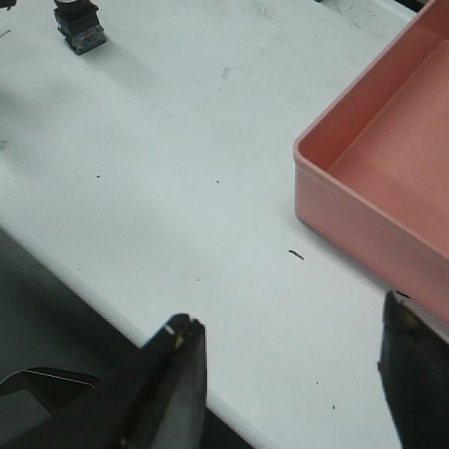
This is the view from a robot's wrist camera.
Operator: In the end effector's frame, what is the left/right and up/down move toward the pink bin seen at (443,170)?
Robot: 0.152 metres right, 0.047 metres down
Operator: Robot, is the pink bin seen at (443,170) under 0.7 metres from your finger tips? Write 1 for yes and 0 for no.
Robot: 1
